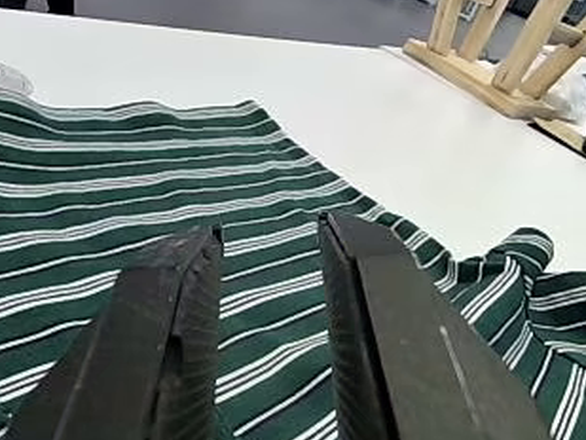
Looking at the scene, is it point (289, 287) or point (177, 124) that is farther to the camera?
point (177, 124)

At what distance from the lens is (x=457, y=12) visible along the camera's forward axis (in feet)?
3.102

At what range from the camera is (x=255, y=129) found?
483 mm

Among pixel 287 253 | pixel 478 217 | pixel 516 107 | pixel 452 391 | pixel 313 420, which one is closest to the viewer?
pixel 452 391

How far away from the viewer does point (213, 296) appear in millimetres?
88

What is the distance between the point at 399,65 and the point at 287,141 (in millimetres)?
497

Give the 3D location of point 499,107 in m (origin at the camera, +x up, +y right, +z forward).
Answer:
(0.169, 0.304, 0.903)

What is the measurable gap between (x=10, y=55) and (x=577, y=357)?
445 millimetres

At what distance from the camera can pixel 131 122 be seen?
39.0cm

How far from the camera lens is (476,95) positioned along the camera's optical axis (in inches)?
36.09

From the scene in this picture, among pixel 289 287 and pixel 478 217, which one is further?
pixel 478 217

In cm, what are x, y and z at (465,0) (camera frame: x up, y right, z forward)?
(34.5, 26.7, 94.1)

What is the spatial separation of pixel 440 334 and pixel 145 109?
0.375m

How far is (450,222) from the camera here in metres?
0.498

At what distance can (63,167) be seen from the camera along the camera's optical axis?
0.311 meters

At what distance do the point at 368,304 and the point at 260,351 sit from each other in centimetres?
19.8

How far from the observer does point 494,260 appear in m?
0.404

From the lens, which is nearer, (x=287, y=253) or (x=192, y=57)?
(x=287, y=253)

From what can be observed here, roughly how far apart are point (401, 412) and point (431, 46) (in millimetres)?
984

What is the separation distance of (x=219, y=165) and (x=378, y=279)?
0.338 m

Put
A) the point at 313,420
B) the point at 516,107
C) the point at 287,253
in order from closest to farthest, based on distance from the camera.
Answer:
the point at 313,420 → the point at 287,253 → the point at 516,107

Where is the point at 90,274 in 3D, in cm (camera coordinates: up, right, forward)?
(-2.5, -9.3, 25.5)

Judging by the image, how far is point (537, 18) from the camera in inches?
34.94
